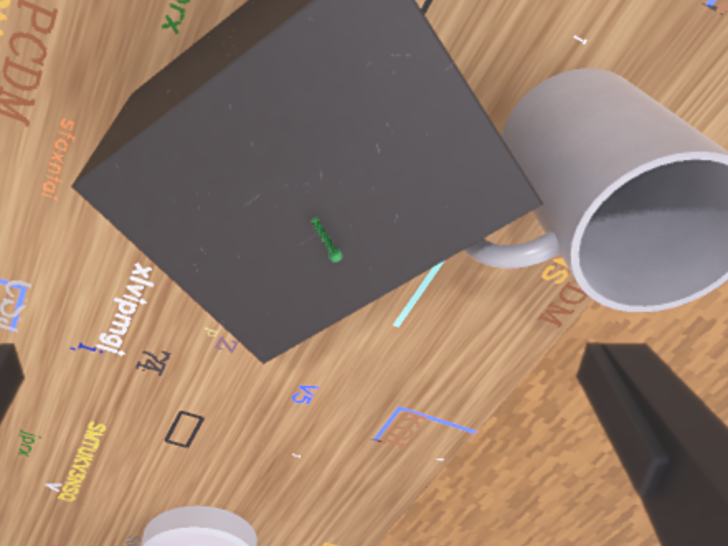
how much behind the bolt at pixel <327, 241> is the mug at pixel <649, 216>
Answer: 3.1 in
how much behind pixel <487, 360> is pixel <37, 541>
Answer: 3.0 in
how much behind the box at pixel <304, 147> is pixel <354, 545>
Answer: 12.5 in
how much behind pixel <319, 309> is pixel <73, 433>
Answer: 6.7 in
how much behind pixel <261, 63> is pixel <704, 129>
Answer: 5.5 in
